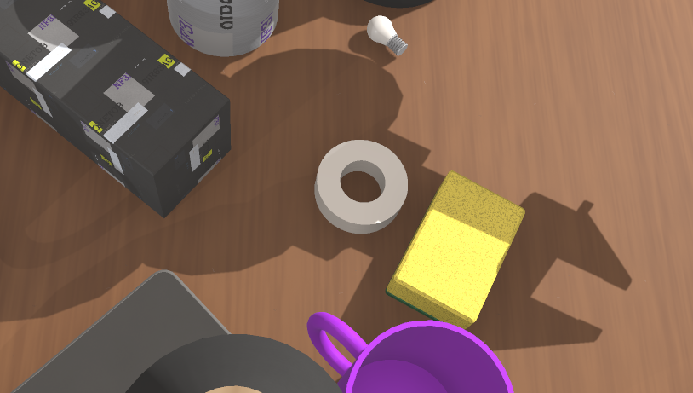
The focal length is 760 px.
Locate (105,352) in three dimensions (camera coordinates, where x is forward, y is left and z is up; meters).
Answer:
(0.478, 0.151, -0.098)

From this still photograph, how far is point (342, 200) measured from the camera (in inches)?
20.69

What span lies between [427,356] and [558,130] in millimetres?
221

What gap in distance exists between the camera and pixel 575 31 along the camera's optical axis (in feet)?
2.066

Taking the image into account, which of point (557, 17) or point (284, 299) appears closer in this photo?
point (284, 299)

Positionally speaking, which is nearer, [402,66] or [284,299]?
[284,299]

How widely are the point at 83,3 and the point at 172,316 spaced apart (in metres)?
0.209

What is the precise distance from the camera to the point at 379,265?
53.2cm

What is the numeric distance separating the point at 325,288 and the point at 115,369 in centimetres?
14.5

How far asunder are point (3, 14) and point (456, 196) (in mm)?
316

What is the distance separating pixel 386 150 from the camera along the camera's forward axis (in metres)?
0.544

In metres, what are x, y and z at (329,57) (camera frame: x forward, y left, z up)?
(0.589, 0.013, 0.107)

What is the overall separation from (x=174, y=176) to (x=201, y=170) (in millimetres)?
39

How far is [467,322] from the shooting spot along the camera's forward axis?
0.492 m

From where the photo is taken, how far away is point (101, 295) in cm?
49.9

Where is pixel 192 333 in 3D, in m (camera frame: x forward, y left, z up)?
(0.489, 0.099, -0.088)

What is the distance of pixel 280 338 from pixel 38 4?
266 mm

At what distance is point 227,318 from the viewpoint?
1.654ft

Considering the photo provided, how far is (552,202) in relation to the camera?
1.863 feet

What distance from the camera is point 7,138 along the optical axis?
53.1cm
